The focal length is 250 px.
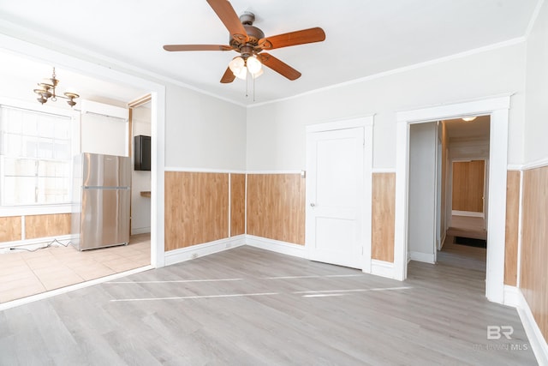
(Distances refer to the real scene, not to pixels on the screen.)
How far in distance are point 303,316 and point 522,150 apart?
2789mm

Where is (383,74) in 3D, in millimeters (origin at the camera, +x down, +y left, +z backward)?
(-1488, -1494, -3361)

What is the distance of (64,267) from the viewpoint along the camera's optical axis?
11.5ft

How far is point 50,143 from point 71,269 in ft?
8.88

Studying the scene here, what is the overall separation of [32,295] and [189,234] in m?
1.86

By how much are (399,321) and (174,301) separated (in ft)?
7.39

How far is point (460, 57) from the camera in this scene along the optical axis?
2.84 metres

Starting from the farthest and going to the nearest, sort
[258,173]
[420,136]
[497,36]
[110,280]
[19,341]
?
[258,173] → [420,136] → [110,280] → [497,36] → [19,341]

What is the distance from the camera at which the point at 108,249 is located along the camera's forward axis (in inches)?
177

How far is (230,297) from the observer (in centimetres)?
271

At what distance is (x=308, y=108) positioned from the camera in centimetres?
413

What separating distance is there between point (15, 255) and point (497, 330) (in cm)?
642

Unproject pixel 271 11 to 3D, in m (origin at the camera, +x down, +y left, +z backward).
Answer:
(-1.49, 0.03, -2.13)

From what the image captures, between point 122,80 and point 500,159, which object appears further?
point 122,80

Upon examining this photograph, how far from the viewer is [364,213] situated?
3.53 meters

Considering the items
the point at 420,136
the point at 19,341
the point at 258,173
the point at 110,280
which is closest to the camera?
the point at 19,341

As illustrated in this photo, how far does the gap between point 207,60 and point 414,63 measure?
2.60 metres

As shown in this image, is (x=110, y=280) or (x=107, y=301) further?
(x=110, y=280)

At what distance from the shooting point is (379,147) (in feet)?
11.2

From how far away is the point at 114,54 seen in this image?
2973 millimetres

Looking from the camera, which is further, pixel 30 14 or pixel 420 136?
pixel 420 136

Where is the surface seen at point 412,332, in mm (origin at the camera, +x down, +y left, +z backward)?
(1283, -1191, -2115)

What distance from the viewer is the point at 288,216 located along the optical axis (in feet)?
14.4
